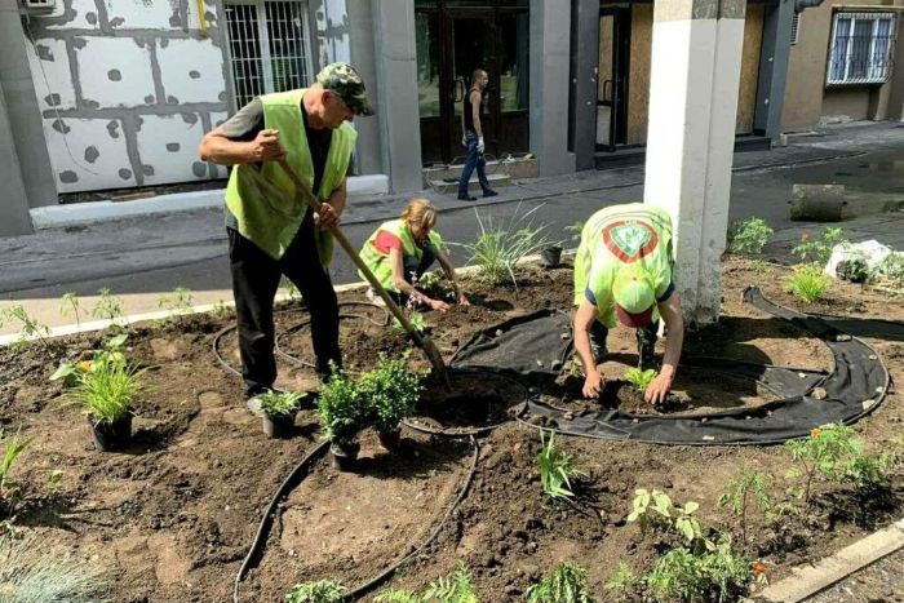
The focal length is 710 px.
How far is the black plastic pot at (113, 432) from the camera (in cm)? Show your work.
Edges: (88, 418), (133, 418)
True span ≈ 22.3 cm
Span in the image = 133 - 88 = 45 px
Distance from the camera = focal length · true span / span in the image = 710 · 22.3 / 45 = 351.8 cm
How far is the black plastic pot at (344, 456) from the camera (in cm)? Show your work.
Edges: (329, 451), (359, 451)
True span ≈ 14.1 cm
Span in the image = 359 - 329 = 30 px
Distance from the camera = focal length · true span / span in the image = 710 · 14.1 / 30 = 333.7 cm
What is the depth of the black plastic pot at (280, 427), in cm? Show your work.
Edges: (262, 425), (294, 425)
True span ≈ 16.1 cm
Span in the image = 294 - 262 = 32 px
Distance from the camera = focal length · true span / span in the image = 710 · 16.1 / 32 = 357.2 cm
